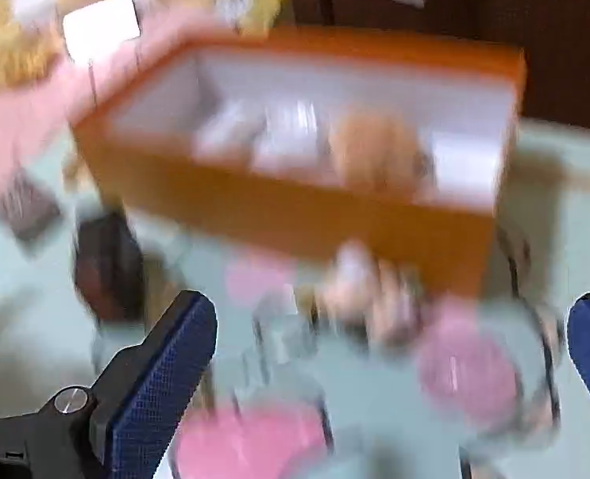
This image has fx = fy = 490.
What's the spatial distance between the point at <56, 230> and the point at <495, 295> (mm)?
The distance is about 267 mm.

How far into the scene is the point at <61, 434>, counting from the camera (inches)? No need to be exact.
Around 3 in.

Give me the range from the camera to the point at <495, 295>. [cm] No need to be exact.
Approximately 22 cm.

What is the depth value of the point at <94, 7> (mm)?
I'd say 832 mm.

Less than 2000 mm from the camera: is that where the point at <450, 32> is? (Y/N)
Y

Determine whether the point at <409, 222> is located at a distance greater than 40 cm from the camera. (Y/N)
N

